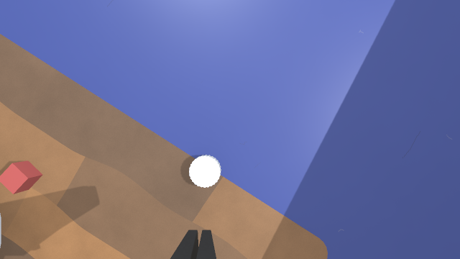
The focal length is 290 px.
**Question:** For the gripper to line up with the surface at [184, 27], what vertical move in the gripper's frame is needed? In cm, please. Roughly is fine. Use signs: + is up.
**Answer:** +11

**Question:** Say whether I should move up or down, in my camera's view, to point at the surface at [234, 23].
**Answer:** up

**Question:** left shift needed to align gripper with the cube seen at [20, 176]? True or false?
**Answer:** true

**Question:** Does the surface at [184, 27] lie on the left-hand or right-hand side of the gripper?
**Answer:** left

